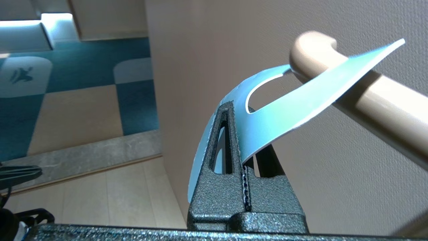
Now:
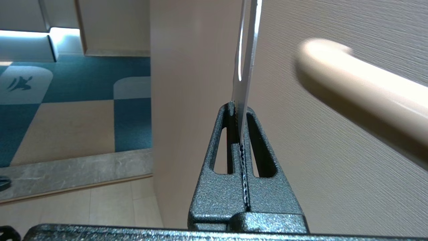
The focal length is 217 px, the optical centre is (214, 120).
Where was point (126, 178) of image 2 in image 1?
[137, 159]
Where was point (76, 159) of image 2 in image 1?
[87, 145]
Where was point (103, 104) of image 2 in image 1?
[106, 90]
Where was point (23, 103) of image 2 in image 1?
[27, 94]
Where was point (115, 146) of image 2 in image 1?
[123, 130]
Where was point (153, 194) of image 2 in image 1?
[165, 173]
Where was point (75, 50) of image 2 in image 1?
[69, 35]
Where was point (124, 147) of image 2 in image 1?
[131, 131]
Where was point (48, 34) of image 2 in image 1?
[40, 22]
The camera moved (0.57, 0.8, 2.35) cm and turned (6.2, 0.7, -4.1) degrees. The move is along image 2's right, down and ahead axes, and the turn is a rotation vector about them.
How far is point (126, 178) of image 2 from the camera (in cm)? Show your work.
Same point in image 1: (137, 159)
Lens distortion: small
With the camera's turn undone = (137, 159) rotated by (-6.2, -0.7, 4.1) degrees = (129, 178)
Shift in x = 129 - 126 = 3 px, too small to triangulate
Depth ≈ 120.7 cm
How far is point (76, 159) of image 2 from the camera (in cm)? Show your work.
Same point in image 1: (87, 145)
Lens distortion: small
With the camera's turn undone = (87, 145) rotated by (-6.2, -0.7, 4.1) degrees = (79, 160)
Shift in x = 79 - 76 = 3 px, too small to triangulate
Depth ≈ 126.1 cm
